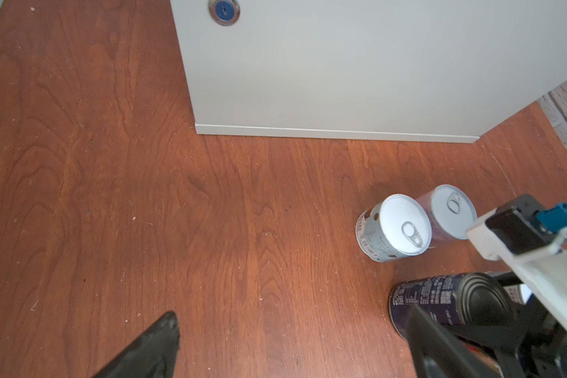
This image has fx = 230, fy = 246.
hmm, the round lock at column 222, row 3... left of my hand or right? Left
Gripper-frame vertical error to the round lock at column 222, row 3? Up by 13.0 centimetres
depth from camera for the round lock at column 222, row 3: 19.4 centimetres
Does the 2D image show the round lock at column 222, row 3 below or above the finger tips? Above
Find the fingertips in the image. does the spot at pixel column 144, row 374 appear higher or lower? Lower
